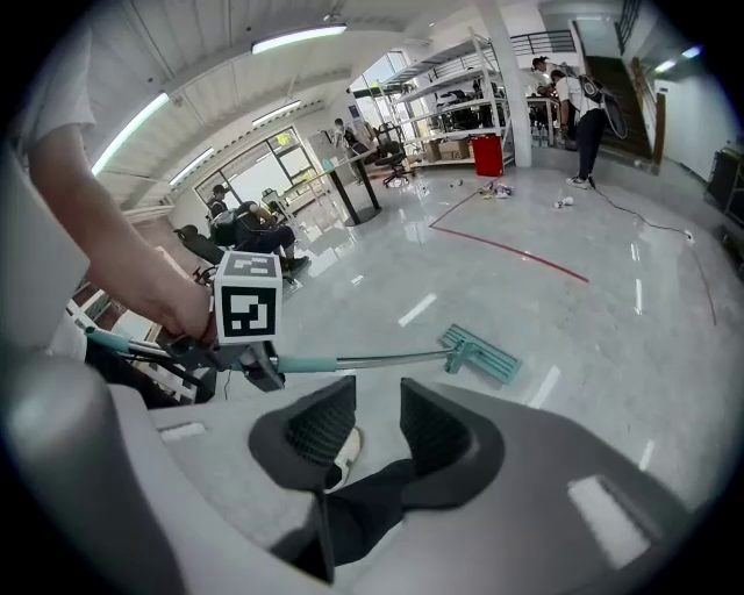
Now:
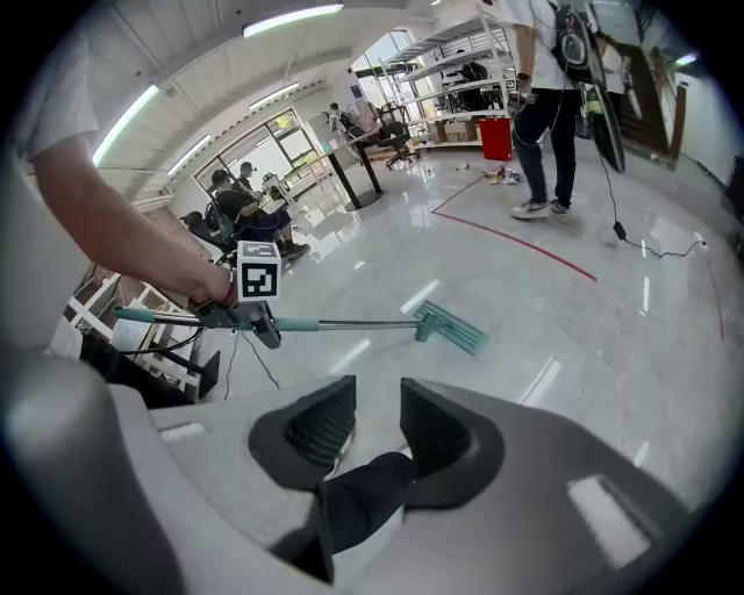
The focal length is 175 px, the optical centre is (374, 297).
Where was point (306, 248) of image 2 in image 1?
[305, 261]
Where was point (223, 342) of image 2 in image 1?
hidden
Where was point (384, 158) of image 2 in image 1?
[380, 176]
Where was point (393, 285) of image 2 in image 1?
[394, 295]
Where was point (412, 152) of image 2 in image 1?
[407, 171]
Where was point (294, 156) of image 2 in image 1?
[293, 173]
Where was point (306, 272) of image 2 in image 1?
[306, 285]
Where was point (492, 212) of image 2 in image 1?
[485, 225]
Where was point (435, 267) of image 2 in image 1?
[433, 278]
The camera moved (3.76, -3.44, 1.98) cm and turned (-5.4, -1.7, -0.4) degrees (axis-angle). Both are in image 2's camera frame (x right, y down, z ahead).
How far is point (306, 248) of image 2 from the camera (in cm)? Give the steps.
In image 1: (305, 261)
Lens distortion: small
With the camera's turn undone = (305, 261) rotated by (5.4, 1.7, 0.4) degrees = (310, 243)
Shift in y = 243 - 248 = -5 px, too small to triangulate
Estimated depth ≈ 174.0 cm
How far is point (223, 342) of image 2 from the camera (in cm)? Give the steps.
In image 1: hidden, so can't triangulate
Estimated depth ≈ 136.5 cm
